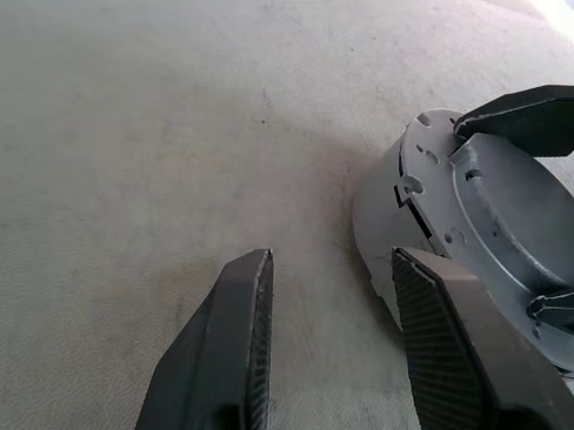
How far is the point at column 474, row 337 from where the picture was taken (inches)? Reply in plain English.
Relative to the camera, the point at column 474, row 337 sits at a depth of 2.5 inches.
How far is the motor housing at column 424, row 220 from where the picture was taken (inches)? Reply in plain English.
Relative to the camera, the motor housing at column 424, row 220 sits at a depth of 4.8 inches.
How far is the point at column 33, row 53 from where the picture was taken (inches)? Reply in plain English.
Relative to the camera, the point at column 33, row 53 sits at a depth of 5.1 inches.
